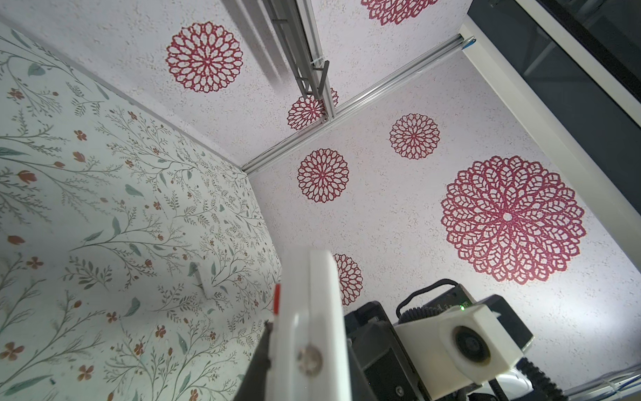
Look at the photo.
How far does the surface at (115, 381) lie from the point of view of this shot? Roughly is fine. 24 cm
At what distance from the camera does the surface at (562, 265) appear? Roughly is fine. 76 cm
What distance is there between the surface at (46, 102) and the surface at (302, 66)? Roughly is fine. 44 cm
Please verify whether the lens is less than 97 cm from the surface at (302, 66). Yes or no? yes
Find out if the surface at (377, 233) is farther than 120 cm from the camera
Yes or no? no
